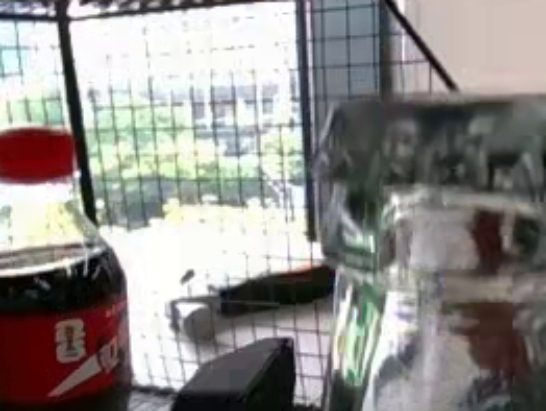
Which object lies further away from the lens, the spot at pixel (x=26, y=376) or the spot at pixel (x=215, y=401)? The spot at pixel (x=26, y=376).
How much greater is the camera distance to the spot at pixel (x=28, y=376) than to the spot at pixel (x=480, y=247)? About 21.1 centimetres.
Quick one: depth of the spot at pixel (x=128, y=355)? About 32.5 centimetres.
